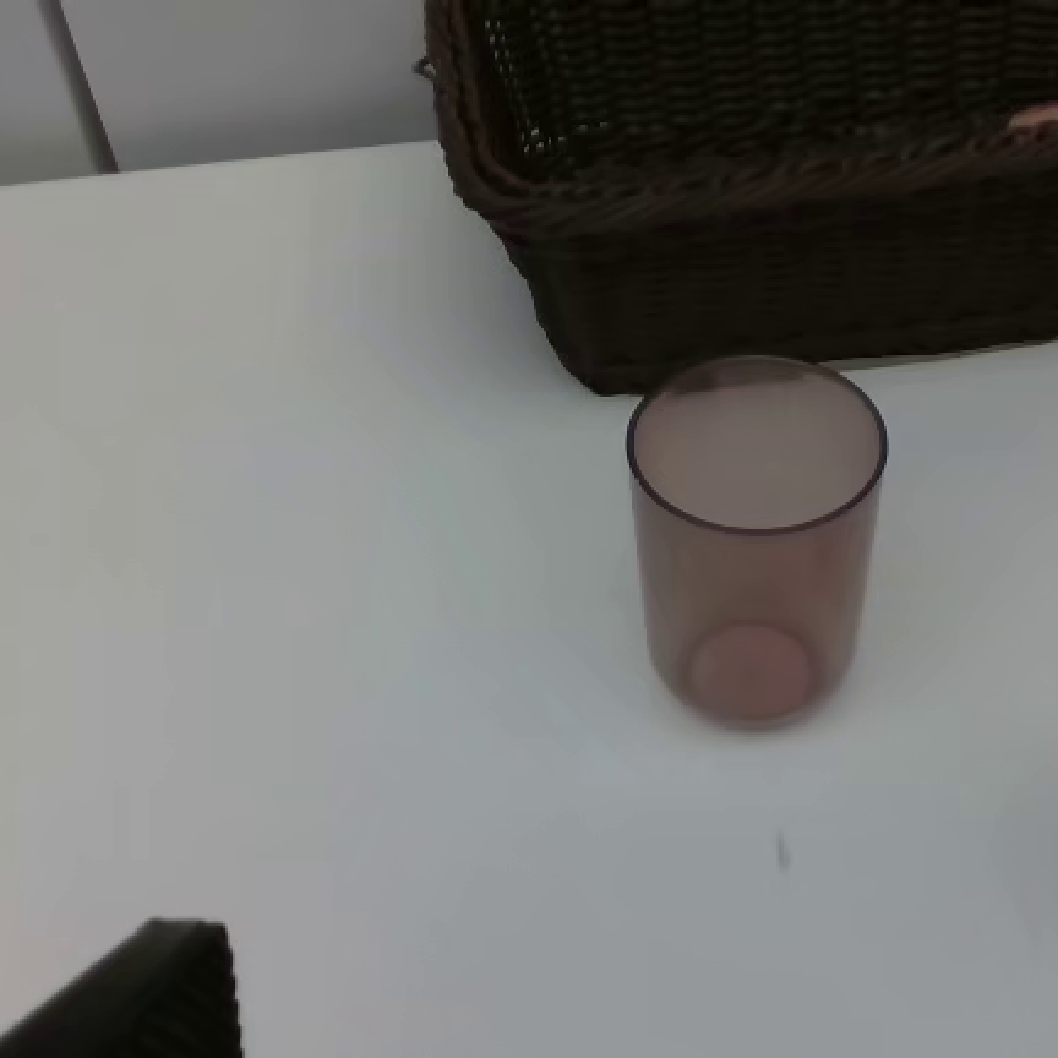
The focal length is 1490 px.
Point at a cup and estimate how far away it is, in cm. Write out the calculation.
Pixel: (757, 454)
Edges: (713, 716), (771, 358)
Apparent size = √((771 - 713)² + (716 - 358)²) = 363 px
True size ≈ 10.9 cm
Distance = focal length × true size / apparent size = 1490 × 10.9 / 363 = 44.7 cm
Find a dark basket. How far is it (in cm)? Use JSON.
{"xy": [709, 177], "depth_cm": 46.7}
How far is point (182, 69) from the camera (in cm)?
67.7
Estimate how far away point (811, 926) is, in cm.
41.4
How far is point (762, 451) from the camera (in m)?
0.43
